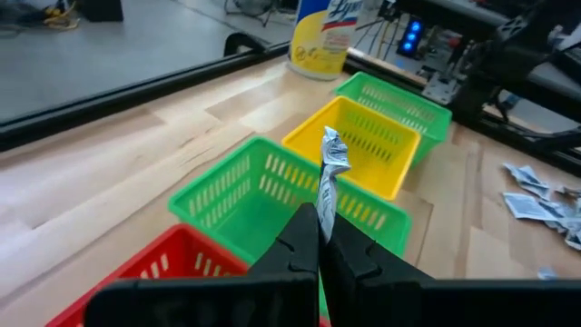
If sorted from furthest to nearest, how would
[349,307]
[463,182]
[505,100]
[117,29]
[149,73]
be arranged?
1. [117,29]
2. [149,73]
3. [505,100]
4. [463,182]
5. [349,307]

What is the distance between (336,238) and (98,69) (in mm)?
2474

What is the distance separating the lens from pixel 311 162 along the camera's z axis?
0.257 metres

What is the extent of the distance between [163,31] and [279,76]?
9.164 ft

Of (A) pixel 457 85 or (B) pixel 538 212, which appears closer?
(B) pixel 538 212

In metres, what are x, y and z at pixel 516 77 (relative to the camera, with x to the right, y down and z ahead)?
(0.366, -0.145, 0.477)

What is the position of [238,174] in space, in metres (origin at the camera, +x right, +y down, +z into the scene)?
(-0.048, 0.008, 0.256)

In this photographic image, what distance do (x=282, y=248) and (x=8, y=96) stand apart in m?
2.225

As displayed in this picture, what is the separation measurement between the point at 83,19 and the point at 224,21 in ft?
4.473

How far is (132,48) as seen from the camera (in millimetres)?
2377

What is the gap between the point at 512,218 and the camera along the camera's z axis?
36.1cm

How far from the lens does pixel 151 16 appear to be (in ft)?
9.774

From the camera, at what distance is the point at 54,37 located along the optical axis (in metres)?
2.204

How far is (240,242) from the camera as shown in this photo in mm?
245

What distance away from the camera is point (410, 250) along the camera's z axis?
285 millimetres

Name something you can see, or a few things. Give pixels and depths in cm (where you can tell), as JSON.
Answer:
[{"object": "yellow bin", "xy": [358, 144], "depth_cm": 39.0}, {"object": "thin white packet", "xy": [331, 177]}]

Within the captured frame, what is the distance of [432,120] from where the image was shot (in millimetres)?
442

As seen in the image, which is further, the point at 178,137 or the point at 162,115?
the point at 162,115
